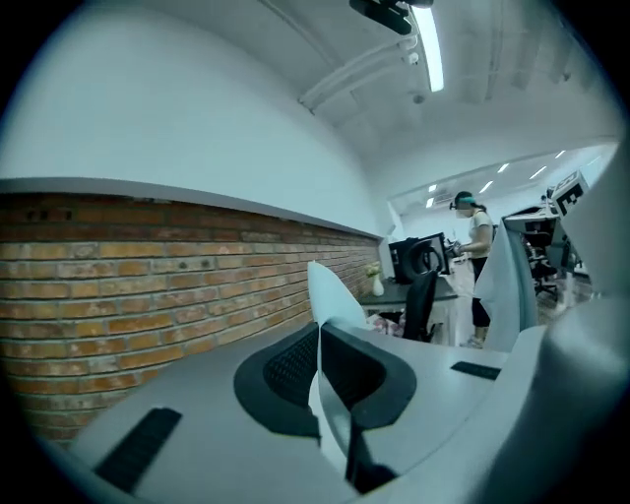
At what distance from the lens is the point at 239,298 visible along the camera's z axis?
56.2 cm

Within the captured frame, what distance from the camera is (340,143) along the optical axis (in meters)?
1.731

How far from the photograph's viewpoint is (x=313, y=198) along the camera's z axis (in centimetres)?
90.7

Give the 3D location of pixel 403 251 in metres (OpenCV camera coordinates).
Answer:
(0.926, 0.009, 1.451)

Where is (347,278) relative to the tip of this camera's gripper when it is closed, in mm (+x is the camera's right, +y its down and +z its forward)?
(281, 196, 1208)

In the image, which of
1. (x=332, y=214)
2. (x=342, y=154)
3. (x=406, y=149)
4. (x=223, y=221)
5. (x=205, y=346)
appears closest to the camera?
(x=205, y=346)

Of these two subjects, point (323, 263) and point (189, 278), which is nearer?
point (189, 278)

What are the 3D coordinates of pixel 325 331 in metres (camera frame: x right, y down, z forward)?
(0.006, 0.056, 0.096)

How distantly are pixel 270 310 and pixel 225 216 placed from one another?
476 millimetres

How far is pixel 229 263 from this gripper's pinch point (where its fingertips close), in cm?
58.3

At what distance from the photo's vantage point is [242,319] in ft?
1.795

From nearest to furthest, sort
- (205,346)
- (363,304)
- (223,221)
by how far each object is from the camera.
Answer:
1. (205,346)
2. (223,221)
3. (363,304)

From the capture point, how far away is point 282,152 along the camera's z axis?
757 millimetres

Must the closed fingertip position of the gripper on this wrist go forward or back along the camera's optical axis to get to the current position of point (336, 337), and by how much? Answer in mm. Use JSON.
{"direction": "back", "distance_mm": 24}

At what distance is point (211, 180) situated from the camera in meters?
0.427

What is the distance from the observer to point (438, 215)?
3.498 m

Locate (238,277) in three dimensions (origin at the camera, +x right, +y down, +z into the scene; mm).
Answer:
(-327, 112, 582)

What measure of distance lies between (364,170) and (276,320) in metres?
2.769

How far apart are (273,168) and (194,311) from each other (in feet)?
2.342

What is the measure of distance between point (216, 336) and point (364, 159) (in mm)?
3263

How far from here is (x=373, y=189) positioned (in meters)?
2.503

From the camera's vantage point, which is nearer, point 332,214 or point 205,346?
point 205,346

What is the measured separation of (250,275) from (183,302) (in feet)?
0.955

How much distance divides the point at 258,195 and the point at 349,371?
0.648 m

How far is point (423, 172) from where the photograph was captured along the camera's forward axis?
1.954 metres

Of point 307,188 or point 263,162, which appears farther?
point 307,188

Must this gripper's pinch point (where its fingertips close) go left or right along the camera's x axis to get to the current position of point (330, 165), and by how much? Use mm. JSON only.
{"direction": "right", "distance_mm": 123}
